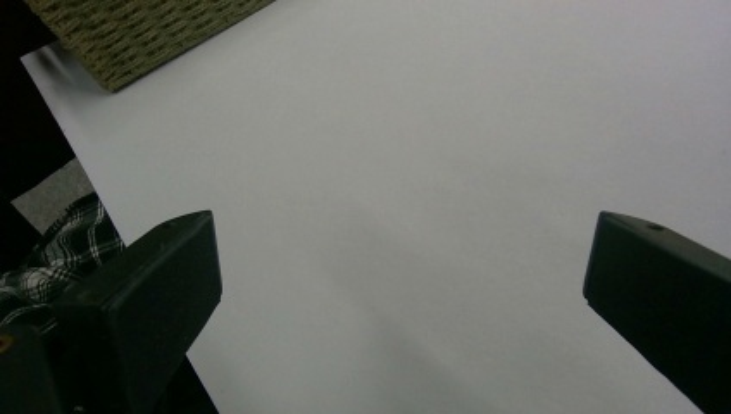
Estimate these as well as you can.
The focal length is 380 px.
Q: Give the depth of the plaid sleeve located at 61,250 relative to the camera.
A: Approximately 340 mm.
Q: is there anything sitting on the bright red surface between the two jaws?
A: The surface between the jaws is white, not red, and there's nothing sitting on it there.
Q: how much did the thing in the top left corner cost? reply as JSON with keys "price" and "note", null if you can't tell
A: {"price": null, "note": "can't tell the price from a photo"}
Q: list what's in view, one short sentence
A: Two dark gripper jaws, a white flat surface, the corner of a tan woven item, some black and white plaid fabric and a small gray patch at the left.
